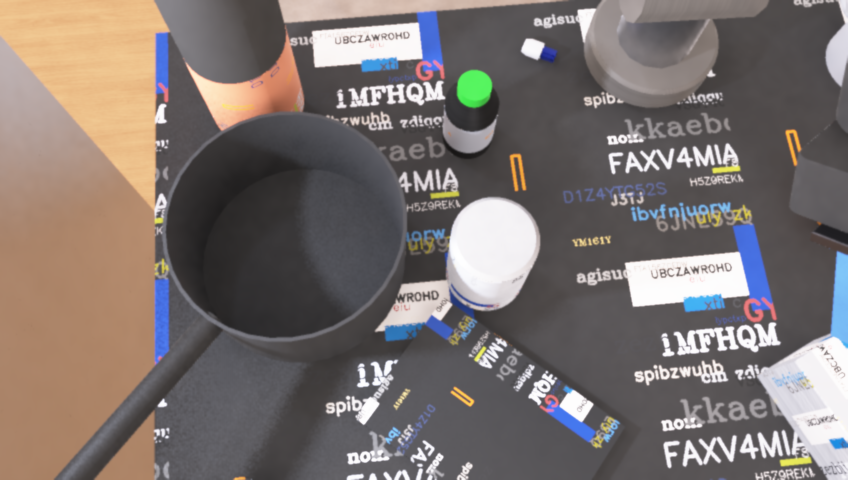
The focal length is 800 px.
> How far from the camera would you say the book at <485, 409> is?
0.71 meters
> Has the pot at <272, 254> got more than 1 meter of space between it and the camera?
no
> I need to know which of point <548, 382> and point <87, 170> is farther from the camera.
point <87, 170>
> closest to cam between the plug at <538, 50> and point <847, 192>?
point <847, 192>
